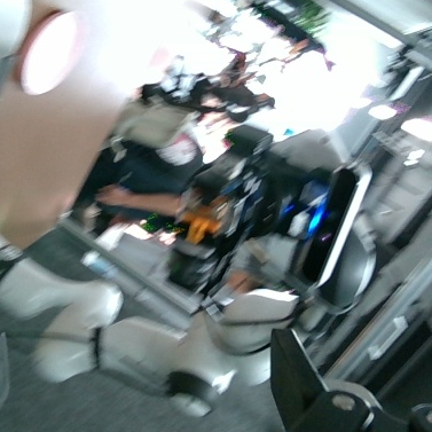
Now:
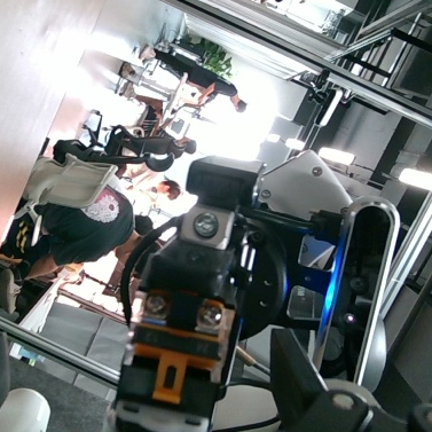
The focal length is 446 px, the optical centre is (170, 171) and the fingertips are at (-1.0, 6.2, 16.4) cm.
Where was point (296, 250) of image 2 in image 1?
[299, 191]
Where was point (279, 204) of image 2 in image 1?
[293, 160]
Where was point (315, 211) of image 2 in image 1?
[314, 167]
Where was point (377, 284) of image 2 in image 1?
[341, 219]
